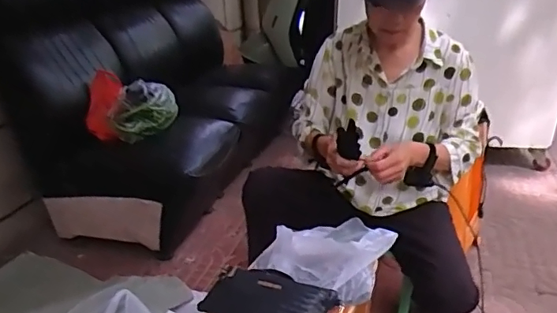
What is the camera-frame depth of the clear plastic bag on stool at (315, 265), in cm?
101.4
